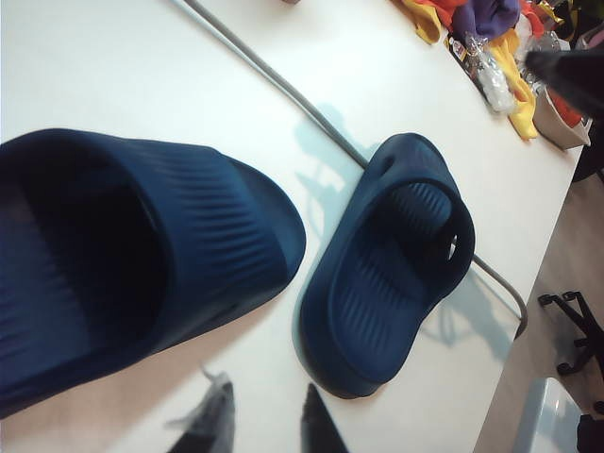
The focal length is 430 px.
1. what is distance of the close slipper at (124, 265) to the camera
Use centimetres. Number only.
21.4
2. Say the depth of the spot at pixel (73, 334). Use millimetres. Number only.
184
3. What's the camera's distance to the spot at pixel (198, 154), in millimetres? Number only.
227
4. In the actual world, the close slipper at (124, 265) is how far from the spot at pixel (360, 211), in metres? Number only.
0.183
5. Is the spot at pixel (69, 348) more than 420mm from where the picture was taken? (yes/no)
No
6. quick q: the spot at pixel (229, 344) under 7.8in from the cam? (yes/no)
No
